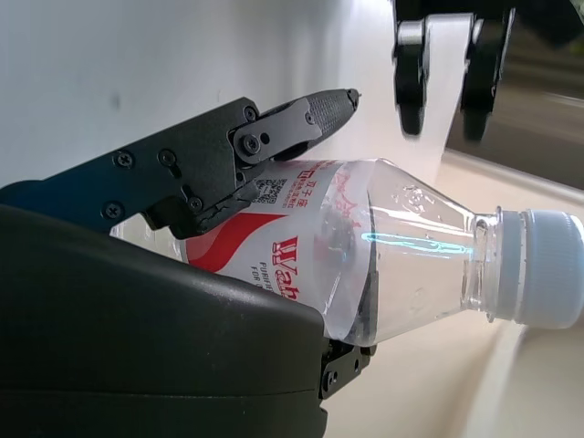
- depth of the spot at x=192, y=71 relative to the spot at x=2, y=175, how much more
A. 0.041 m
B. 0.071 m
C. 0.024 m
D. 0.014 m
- A.
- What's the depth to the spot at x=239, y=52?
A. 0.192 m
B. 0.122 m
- A.
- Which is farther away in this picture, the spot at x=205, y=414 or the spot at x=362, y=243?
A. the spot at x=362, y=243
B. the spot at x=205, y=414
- A.
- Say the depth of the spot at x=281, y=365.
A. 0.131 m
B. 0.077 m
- B.
